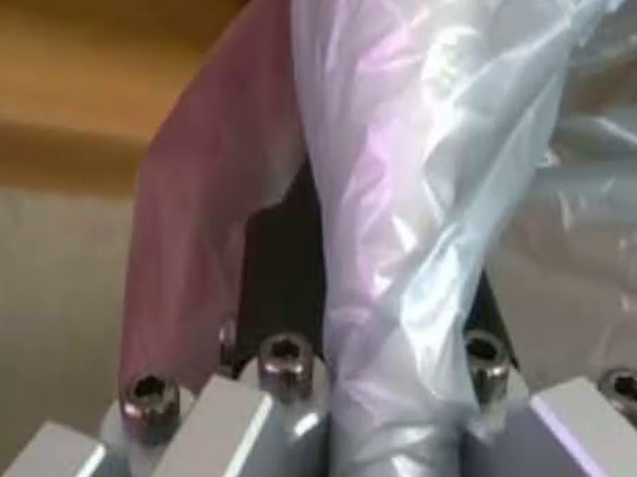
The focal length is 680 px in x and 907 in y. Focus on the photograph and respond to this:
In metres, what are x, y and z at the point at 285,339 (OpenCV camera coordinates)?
(-0.005, 0.011, 0.099)

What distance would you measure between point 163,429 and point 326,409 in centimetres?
2.3

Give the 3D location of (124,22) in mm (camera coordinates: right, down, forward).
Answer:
(-152, -127, 518)

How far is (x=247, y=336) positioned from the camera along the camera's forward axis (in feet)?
0.342

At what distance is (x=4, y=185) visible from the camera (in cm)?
48.6

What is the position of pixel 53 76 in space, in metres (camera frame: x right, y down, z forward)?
(-0.188, -0.086, 0.468)

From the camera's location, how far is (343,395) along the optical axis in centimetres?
9.8

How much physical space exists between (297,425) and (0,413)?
38.4 centimetres

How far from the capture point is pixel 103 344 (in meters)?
0.467

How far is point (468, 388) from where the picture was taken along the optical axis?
0.321 ft

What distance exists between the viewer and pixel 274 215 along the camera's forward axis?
0.407ft

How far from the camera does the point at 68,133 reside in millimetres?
462

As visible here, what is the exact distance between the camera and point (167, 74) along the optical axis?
51.1 centimetres

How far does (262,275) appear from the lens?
0.114 meters
